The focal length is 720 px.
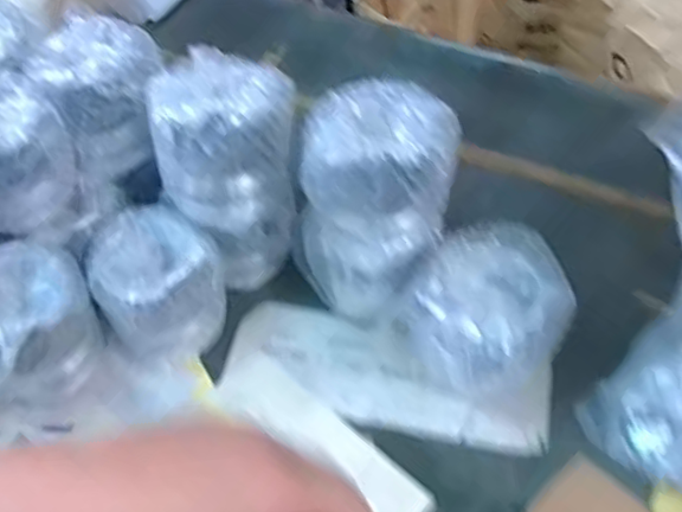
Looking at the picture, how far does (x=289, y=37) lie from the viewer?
995 mm

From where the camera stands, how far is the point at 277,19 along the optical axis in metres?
1.009

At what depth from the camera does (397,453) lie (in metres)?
0.627

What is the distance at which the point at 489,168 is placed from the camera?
2.680 feet

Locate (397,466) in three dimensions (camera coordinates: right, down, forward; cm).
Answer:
(4.8, 17.9, 61.8)

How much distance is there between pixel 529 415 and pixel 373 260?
195 millimetres

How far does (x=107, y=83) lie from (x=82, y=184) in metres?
0.107

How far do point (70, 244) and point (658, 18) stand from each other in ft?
3.499

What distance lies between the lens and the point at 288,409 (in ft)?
2.149

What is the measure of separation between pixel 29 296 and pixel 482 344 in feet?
1.239

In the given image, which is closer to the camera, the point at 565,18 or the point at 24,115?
the point at 24,115

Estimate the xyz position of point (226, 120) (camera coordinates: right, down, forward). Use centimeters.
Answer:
(-9.1, -10.8, 57.5)

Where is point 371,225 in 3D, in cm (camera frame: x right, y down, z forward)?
(2.5, -2.5, 59.3)

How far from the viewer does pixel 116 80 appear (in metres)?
0.625

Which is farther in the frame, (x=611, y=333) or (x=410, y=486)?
(x=611, y=333)

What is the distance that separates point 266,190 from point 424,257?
0.497 ft

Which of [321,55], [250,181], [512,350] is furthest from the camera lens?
[321,55]

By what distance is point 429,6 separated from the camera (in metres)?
1.495

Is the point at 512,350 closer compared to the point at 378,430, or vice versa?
the point at 512,350

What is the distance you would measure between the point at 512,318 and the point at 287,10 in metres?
0.622

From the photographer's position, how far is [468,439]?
0.631 m

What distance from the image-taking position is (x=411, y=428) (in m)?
0.643

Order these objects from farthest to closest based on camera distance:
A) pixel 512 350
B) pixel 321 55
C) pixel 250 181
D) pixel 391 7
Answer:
pixel 391 7, pixel 321 55, pixel 250 181, pixel 512 350
